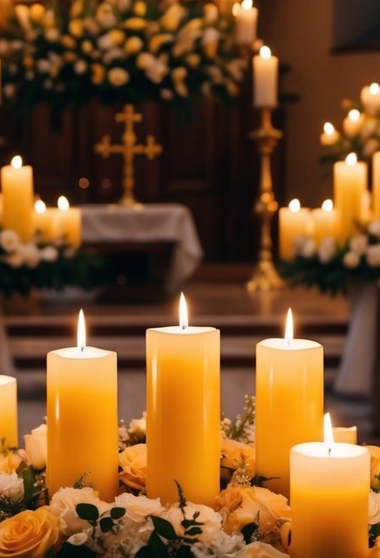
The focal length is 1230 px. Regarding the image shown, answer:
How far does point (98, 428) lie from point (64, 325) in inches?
199

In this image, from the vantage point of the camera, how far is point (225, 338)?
637cm

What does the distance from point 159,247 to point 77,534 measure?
556 centimetres

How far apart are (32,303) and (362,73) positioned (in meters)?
3.51

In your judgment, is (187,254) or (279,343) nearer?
(279,343)

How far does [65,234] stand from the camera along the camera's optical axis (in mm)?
5446

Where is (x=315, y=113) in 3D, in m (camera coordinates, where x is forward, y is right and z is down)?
(9.50, 0.98, -1.28)

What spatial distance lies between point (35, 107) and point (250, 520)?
6.51 meters

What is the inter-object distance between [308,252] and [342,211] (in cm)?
25

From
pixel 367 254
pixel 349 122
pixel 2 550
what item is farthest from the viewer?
pixel 349 122

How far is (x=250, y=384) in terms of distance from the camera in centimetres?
572

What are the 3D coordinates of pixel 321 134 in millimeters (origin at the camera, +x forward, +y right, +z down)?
(9530, 1021, -1122)

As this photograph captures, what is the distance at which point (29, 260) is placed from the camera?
5.16 m

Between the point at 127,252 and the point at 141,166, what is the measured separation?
169 centimetres

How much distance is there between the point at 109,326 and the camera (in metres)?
6.45

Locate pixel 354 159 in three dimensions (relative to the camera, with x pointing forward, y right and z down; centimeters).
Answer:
(574, 77, -56)

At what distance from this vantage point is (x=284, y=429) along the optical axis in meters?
1.62

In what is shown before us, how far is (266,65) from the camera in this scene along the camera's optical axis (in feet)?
23.8

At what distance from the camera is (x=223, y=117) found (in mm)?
9013

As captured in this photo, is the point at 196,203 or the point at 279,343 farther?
the point at 196,203

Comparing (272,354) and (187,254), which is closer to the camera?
(272,354)

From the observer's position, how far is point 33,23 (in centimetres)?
735

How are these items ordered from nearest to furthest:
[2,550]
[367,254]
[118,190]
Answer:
1. [2,550]
2. [367,254]
3. [118,190]
